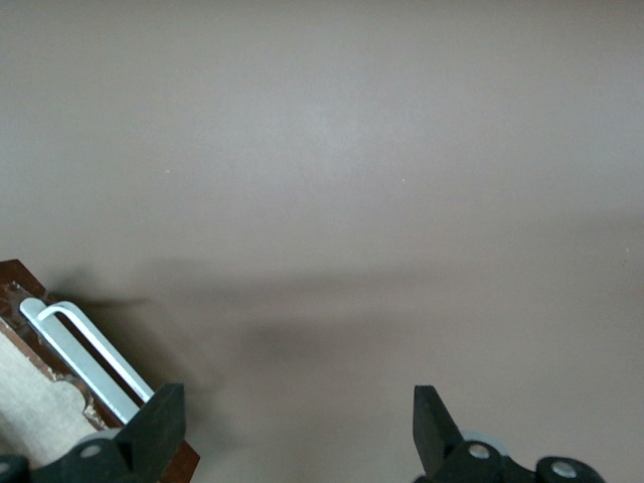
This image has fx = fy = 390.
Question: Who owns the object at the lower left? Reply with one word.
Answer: Unknown

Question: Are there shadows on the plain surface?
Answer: Yes, there are soft shadows on the surface.

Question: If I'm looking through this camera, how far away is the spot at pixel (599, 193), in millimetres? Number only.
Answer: 567

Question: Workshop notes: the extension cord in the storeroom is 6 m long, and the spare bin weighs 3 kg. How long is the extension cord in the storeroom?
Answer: The extension cord in the storeroom is 6 m long.

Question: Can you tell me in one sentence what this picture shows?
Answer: A robot's two dark gripper fingers are over a plain greyish surface, with a brown-edged object with a pale panel and a silvery-white handle at the lower left.

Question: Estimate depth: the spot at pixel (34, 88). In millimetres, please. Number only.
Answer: 525

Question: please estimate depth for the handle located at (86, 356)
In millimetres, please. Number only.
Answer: 406

